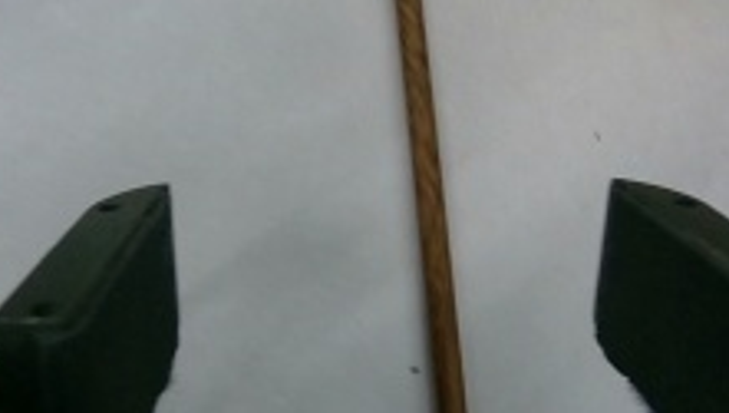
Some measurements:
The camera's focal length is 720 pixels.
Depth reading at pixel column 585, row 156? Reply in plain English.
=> Relative to the camera, pixel column 585, row 156 sits at a depth of 15.8 centimeters.
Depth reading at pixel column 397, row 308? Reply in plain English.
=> Relative to the camera, pixel column 397, row 308 sits at a depth of 15.3 centimeters.
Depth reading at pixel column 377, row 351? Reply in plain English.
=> Relative to the camera, pixel column 377, row 351 sits at a depth of 15.3 centimeters.
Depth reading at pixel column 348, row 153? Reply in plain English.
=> Relative to the camera, pixel column 348, row 153 sits at a depth of 15.2 centimeters.
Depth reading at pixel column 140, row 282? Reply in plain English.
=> Relative to the camera, pixel column 140, row 282 sits at a depth of 8.2 centimeters.
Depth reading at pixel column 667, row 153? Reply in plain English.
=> Relative to the camera, pixel column 667, row 153 sits at a depth of 16.0 centimeters.
